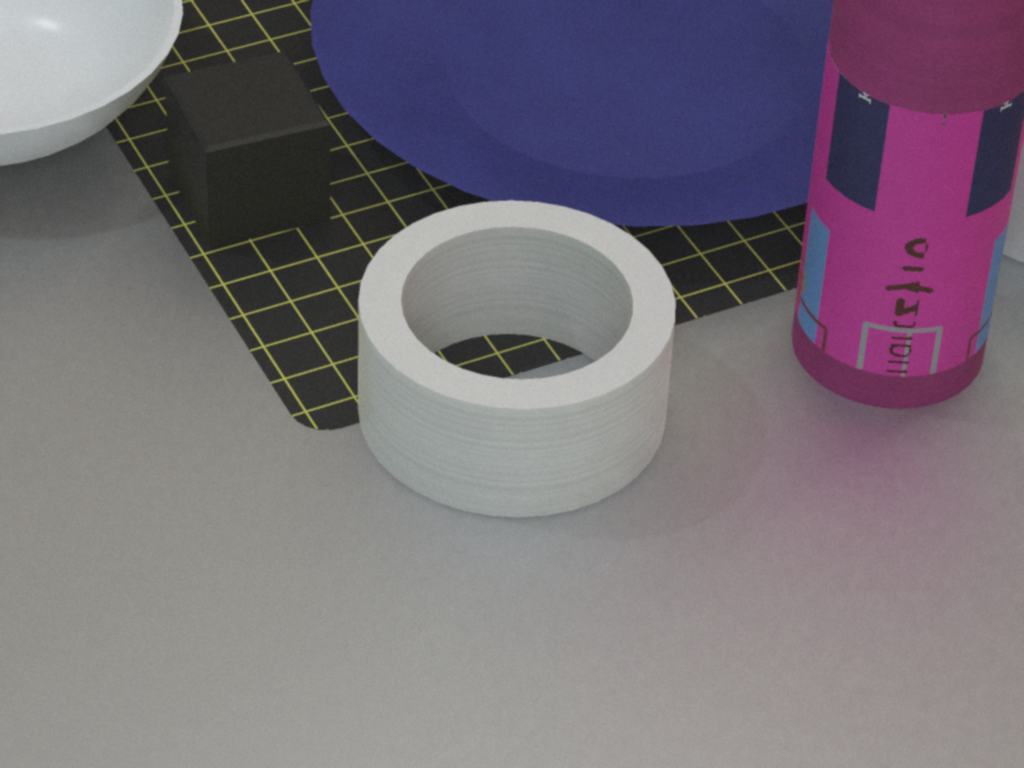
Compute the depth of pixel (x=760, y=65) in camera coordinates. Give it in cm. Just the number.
121.7
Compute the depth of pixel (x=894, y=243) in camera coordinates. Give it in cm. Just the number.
103.6
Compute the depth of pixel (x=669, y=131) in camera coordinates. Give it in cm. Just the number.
118.5
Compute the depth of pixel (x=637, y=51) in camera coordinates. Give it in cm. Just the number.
122.1
